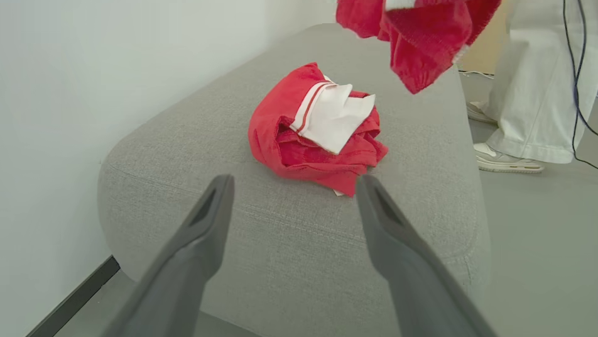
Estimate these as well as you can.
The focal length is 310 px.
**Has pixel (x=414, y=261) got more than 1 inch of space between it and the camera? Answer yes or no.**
yes

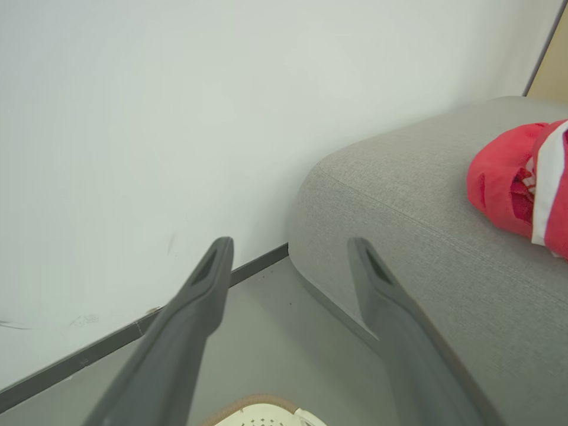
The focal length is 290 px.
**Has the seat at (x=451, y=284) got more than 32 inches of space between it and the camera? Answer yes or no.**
no

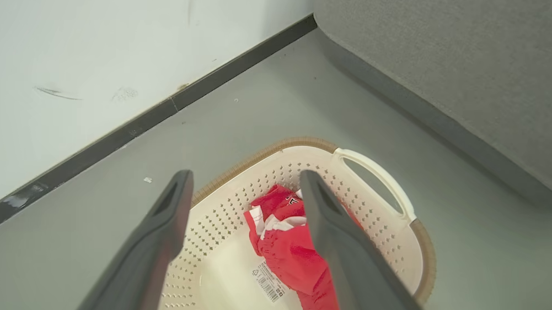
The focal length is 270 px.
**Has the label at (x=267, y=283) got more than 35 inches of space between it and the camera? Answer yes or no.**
no

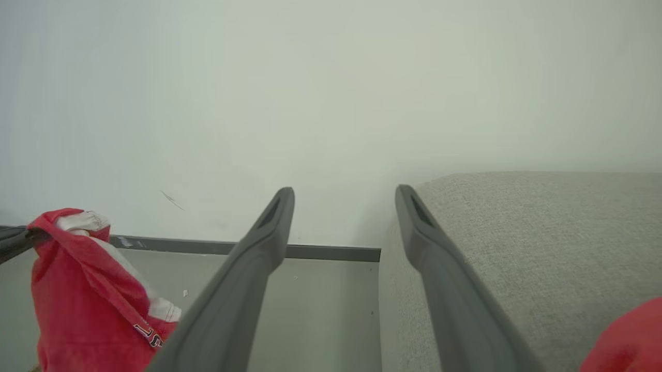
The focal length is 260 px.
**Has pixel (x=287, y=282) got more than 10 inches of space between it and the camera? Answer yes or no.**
yes

